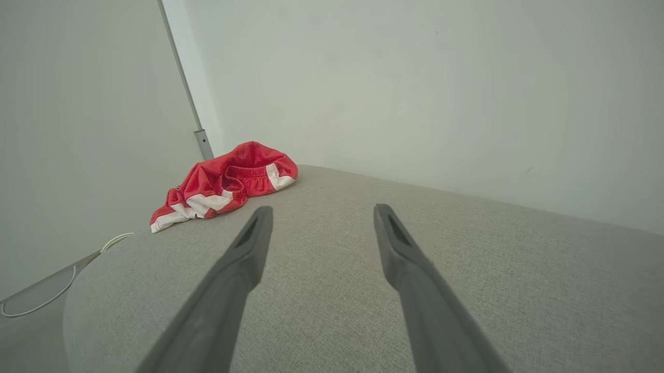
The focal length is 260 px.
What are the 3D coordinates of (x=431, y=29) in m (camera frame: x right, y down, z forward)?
(0.191, -0.291, 0.462)

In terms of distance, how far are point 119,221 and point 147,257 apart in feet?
2.62

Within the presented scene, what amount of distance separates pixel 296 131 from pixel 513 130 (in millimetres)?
576

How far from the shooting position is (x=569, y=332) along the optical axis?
17.3 centimetres

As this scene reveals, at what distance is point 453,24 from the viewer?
43.6 cm

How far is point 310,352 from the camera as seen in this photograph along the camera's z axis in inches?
7.55

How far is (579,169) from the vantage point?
39.6 centimetres

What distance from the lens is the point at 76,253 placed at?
861 mm

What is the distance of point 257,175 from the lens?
461mm

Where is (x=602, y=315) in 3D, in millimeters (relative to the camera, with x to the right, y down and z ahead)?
(210, 99, 180)

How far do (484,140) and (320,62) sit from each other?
431 mm

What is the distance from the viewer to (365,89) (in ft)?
1.97

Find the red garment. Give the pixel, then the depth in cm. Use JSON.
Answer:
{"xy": [228, 184], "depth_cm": 45.9}

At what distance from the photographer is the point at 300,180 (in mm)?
498

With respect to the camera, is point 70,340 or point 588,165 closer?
point 70,340

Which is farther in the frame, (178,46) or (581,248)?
(178,46)

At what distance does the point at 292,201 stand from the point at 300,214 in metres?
0.05

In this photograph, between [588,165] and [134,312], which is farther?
[588,165]
